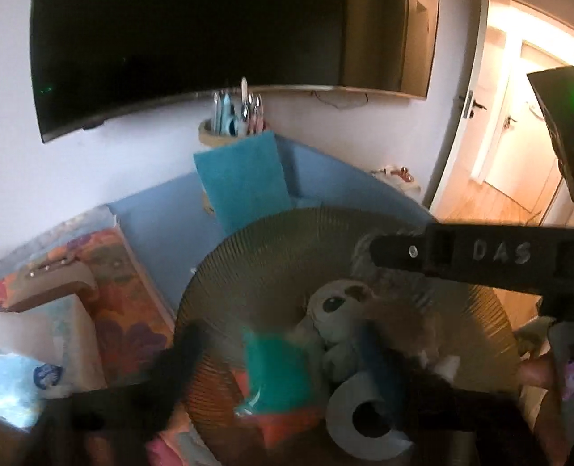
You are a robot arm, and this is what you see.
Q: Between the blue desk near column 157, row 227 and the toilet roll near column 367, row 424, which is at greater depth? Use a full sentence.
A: Depth comparison of the blue desk near column 157, row 227 and the toilet roll near column 367, row 424: the farther is the blue desk.
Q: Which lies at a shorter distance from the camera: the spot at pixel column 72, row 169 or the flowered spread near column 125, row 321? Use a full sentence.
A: Out of the spot at pixel column 72, row 169 and the flowered spread near column 125, row 321, closest to the camera is the flowered spread near column 125, row 321.
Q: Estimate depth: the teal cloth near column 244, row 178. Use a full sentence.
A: The teal cloth near column 244, row 178 is at a depth of 32.1 centimeters.
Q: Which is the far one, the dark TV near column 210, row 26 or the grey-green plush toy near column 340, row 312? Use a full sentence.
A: Of the dark TV near column 210, row 26 and the grey-green plush toy near column 340, row 312, the one sitting further away is the dark TV.
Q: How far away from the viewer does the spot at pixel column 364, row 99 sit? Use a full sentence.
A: From the lens, the spot at pixel column 364, row 99 is about 71.7 centimeters away.
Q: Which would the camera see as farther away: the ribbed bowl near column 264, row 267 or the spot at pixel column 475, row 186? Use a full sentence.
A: When the ribbed bowl near column 264, row 267 and the spot at pixel column 475, row 186 are compared by camera distance, the farther is the spot at pixel column 475, row 186.
